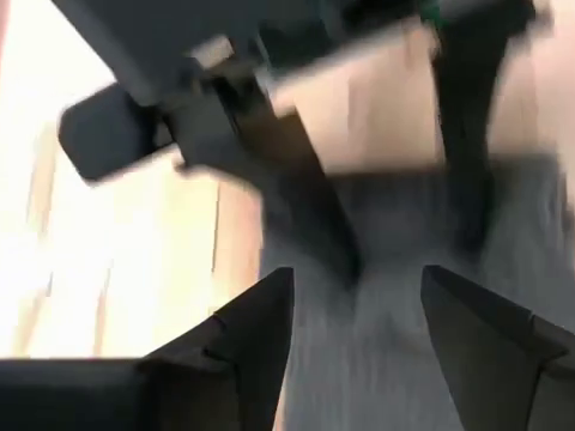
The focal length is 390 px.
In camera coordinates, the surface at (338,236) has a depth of 17 cm.
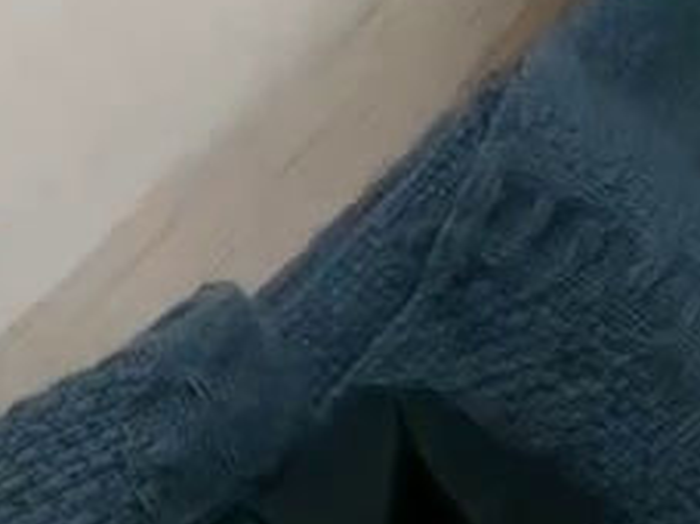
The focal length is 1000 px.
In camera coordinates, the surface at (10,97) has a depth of 13 cm.
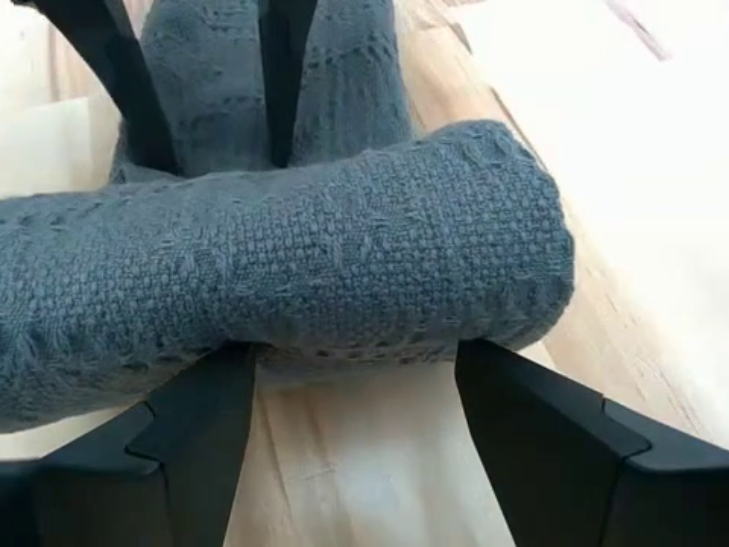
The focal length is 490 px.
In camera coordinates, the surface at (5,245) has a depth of 9 cm.
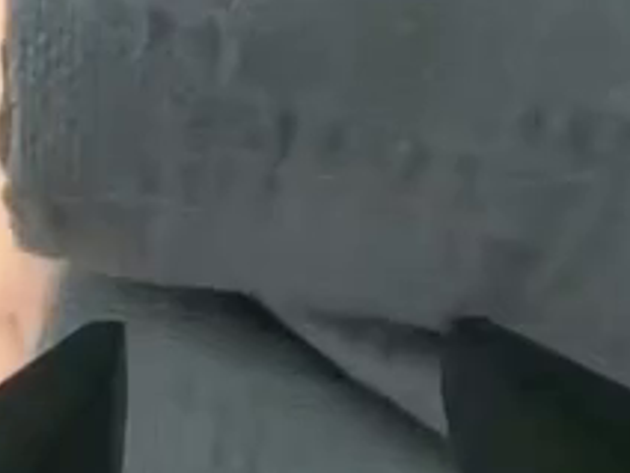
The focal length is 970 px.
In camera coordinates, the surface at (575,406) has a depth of 8 cm.
